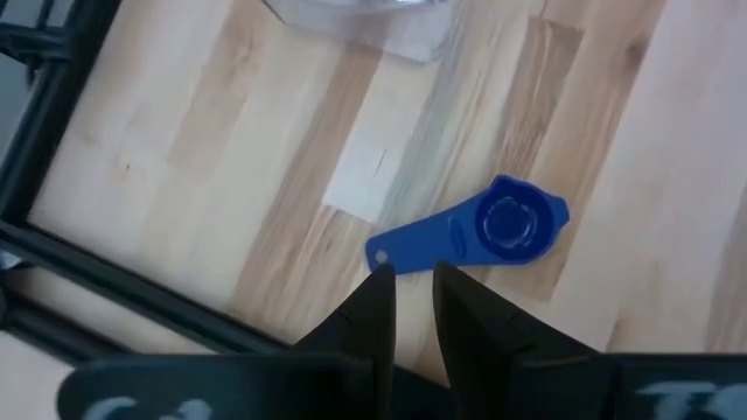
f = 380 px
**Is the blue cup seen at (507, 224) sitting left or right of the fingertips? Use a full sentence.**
Compared with the jaws, the blue cup seen at (507, 224) is off to the right.

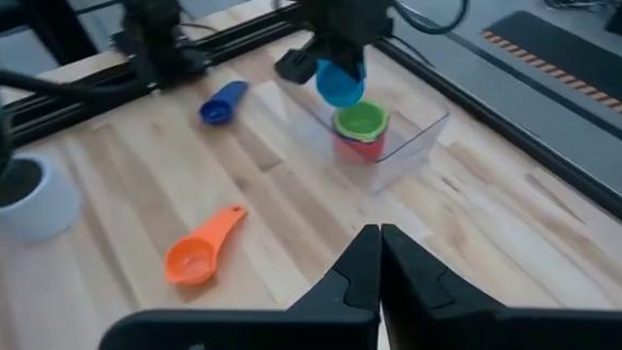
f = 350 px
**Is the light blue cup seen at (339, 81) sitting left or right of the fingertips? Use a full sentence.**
Compared with the jaws, the light blue cup seen at (339, 81) is off to the left.

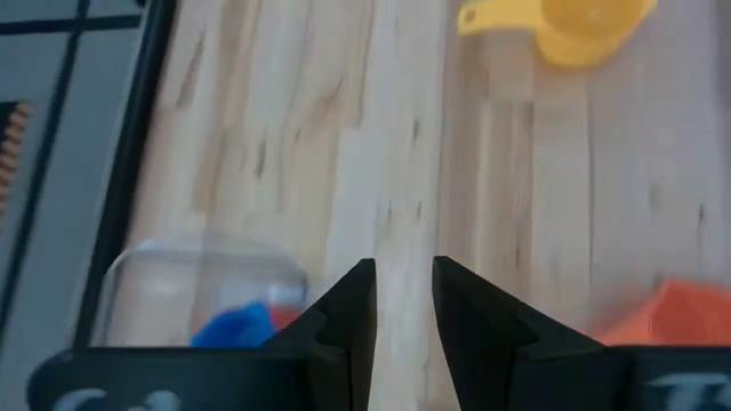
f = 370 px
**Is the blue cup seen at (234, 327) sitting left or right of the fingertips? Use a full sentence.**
Compared with the jaws, the blue cup seen at (234, 327) is off to the left.

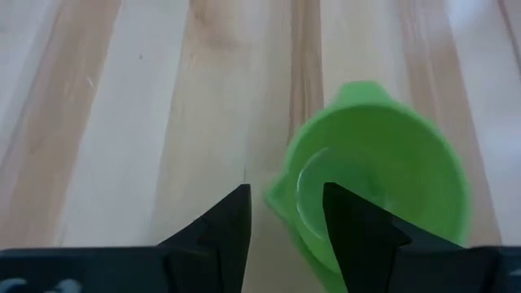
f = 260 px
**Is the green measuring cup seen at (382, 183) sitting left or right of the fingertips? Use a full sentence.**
Compared with the jaws, the green measuring cup seen at (382, 183) is off to the right.

